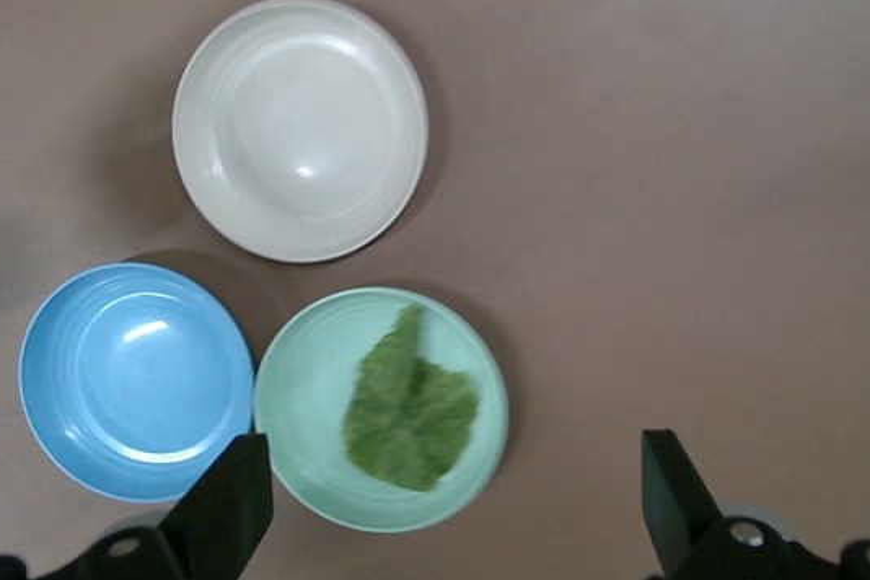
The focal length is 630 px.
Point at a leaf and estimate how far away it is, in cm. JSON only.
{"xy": [414, 408], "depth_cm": 48.5}
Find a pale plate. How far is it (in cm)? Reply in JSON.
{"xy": [302, 106], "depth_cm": 48.1}
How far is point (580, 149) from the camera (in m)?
0.481
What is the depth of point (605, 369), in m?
0.498
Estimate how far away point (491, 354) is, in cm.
48.1
